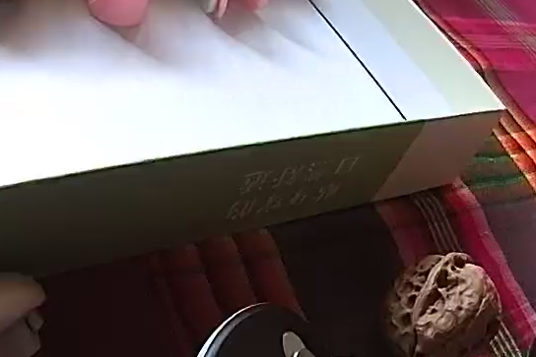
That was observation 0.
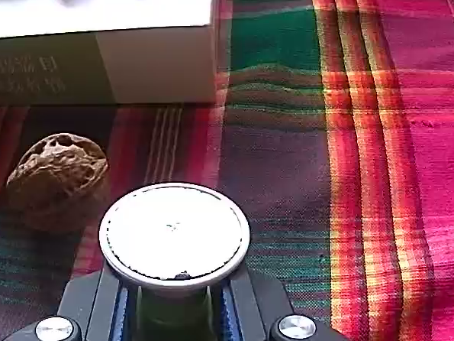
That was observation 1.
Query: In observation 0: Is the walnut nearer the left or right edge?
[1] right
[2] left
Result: 1
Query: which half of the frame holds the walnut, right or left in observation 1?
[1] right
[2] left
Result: 2
